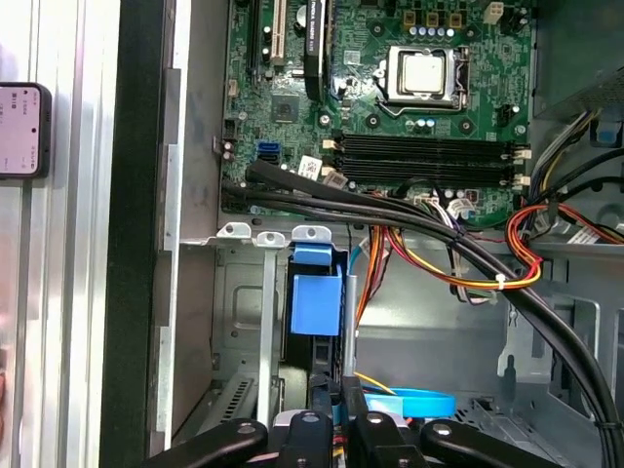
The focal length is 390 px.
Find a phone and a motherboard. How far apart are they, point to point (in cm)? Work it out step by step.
Phone: at (24, 101), depth ≈ 31.5 cm
Motherboard: at (356, 95), depth ≈ 30.8 cm
Offset across the image ≈ 27.3 cm
Depth offset = 31.5 − 30.8 = 0.7 cm
Straight-line distance = √(offset across the image² + depth offset²) = √(27.3² + 0.7²) = 27.3 cm
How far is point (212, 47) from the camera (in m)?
0.276
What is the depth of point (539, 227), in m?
0.301
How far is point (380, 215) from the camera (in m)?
0.243
